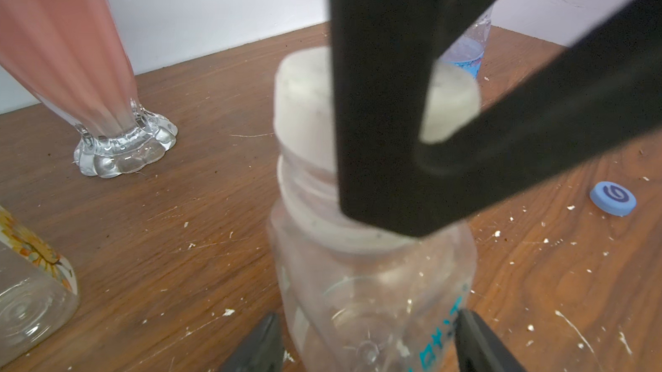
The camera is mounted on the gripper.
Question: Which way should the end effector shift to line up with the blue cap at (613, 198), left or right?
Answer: right

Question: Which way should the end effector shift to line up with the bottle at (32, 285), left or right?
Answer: left

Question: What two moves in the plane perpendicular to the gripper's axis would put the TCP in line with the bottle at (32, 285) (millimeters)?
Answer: left: 199 millimeters, down: 51 millimeters

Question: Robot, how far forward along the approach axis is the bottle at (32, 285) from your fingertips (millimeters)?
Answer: 56 millimeters

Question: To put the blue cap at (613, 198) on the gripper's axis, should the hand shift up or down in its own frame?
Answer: down

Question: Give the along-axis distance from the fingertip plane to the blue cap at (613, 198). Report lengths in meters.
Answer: 0.149 meters

